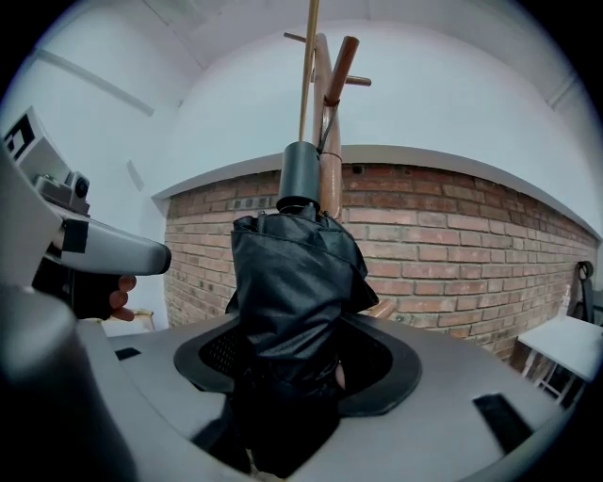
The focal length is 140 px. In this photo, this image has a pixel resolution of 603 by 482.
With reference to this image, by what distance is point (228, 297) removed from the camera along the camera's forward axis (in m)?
0.581

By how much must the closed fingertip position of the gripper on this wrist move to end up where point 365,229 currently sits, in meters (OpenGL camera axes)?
(0.215, 0.091, -0.340)

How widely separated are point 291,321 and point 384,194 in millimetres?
506

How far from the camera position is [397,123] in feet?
0.982

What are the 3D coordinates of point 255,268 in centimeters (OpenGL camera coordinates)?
(-2.5, -1.5, -7.4)

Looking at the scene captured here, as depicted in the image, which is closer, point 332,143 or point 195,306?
point 332,143

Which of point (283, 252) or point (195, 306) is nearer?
point (283, 252)

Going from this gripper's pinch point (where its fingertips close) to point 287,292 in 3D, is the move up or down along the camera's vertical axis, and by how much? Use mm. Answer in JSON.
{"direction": "up", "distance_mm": 27}

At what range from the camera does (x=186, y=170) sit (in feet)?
1.788

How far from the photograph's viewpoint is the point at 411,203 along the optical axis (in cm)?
40.6

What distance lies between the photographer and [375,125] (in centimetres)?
31.7

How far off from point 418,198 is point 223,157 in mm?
727

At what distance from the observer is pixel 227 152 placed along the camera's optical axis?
461 millimetres

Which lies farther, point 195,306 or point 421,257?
point 195,306

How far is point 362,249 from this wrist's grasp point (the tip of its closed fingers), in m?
0.395

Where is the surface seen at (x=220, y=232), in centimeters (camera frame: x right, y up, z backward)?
(-38.3, 3.6, -62.1)

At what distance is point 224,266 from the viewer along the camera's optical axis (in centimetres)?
60.0

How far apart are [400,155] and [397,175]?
0.327ft

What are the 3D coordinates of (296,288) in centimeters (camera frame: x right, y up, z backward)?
(-0.3, -2.5, -7.1)

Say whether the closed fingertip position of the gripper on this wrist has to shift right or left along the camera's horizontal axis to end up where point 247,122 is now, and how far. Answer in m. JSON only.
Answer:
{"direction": "left", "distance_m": 0.209}

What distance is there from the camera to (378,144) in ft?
1.033

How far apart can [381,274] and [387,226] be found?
0.519 feet

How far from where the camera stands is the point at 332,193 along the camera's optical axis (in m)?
0.113

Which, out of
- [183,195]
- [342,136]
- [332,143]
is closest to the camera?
[332,143]

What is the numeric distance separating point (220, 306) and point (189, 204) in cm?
62.1

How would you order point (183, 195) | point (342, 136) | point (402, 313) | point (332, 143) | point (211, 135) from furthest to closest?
point (183, 195), point (211, 135), point (402, 313), point (342, 136), point (332, 143)

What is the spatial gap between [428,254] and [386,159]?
335mm
